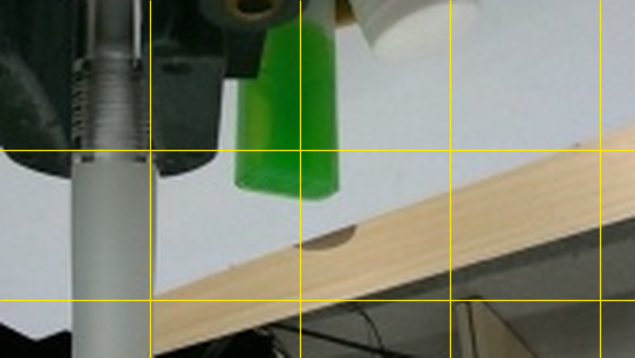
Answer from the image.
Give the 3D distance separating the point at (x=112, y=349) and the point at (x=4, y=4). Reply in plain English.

Straight-line distance, the point at (x=112, y=349) to the point at (x=4, y=4): 39 mm.

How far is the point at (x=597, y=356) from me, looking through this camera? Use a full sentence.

The distance between the lens and the point at (x=597, y=356) is 1999 mm.

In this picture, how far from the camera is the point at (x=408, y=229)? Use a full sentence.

The camera is separated from the point at (x=408, y=229) by 438 mm.

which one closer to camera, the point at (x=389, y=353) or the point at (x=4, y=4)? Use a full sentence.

Of the point at (x=389, y=353) and the point at (x=4, y=4), the shallower in depth is the point at (x=4, y=4).

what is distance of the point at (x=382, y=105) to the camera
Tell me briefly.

The point at (x=382, y=105) is at a depth of 328 mm.

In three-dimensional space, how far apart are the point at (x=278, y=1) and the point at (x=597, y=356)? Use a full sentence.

Measured in 3D, the distance from the point at (x=278, y=1) to the point at (x=597, y=356) is 2107 mm.

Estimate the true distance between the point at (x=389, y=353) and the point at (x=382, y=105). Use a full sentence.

The point at (x=389, y=353) and the point at (x=382, y=105) are 1763 mm apart.

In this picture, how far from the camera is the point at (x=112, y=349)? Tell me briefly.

The depth of the point at (x=112, y=349) is 77 mm.

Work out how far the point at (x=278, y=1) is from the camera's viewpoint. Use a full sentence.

In this image, the depth of the point at (x=278, y=1) is roughly 71 mm.

